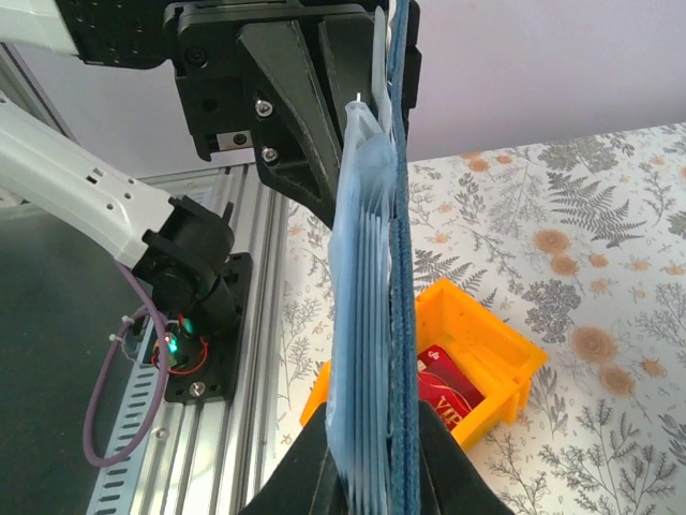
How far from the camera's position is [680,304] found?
45.0 centimetres

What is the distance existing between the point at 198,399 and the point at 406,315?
0.43 m

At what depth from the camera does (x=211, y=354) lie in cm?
49.0

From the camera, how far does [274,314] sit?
533mm

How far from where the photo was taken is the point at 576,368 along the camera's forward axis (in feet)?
1.39

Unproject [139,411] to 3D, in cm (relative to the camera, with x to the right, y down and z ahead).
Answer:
(-20.3, 15.4, 47.0)

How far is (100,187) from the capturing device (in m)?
0.40

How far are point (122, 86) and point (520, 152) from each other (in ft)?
1.88

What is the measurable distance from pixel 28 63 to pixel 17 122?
0.34 metres

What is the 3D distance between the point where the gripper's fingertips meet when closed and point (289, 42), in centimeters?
13.0

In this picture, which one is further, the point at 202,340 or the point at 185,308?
the point at 202,340

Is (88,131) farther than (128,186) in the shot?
Yes

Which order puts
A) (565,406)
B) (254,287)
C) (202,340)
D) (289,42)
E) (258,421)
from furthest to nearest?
(254,287) → (202,340) → (258,421) → (565,406) → (289,42)

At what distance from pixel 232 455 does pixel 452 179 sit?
449 millimetres

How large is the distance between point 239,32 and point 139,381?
42.9 centimetres

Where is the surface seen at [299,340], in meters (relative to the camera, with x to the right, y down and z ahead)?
(-0.046, 0.090, 0.503)

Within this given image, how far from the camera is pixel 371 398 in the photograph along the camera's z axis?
0.07 metres

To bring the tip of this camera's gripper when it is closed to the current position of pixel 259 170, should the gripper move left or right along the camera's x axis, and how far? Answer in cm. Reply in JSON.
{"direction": "left", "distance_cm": 4.3}

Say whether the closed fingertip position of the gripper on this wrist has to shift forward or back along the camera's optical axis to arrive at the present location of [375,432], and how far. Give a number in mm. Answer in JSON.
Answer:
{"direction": "back", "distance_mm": 27}

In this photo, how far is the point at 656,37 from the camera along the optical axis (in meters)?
0.61

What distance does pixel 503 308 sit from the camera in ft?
1.59

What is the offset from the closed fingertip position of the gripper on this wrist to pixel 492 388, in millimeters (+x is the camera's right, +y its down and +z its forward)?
(130, 86, 319)

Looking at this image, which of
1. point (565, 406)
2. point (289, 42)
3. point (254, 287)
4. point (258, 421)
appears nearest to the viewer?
point (289, 42)

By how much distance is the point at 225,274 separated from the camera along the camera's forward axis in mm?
565

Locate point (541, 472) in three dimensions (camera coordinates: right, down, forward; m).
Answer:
(0.164, 0.178, 0.367)

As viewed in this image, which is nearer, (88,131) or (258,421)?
(258,421)

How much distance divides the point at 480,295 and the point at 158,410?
352 millimetres
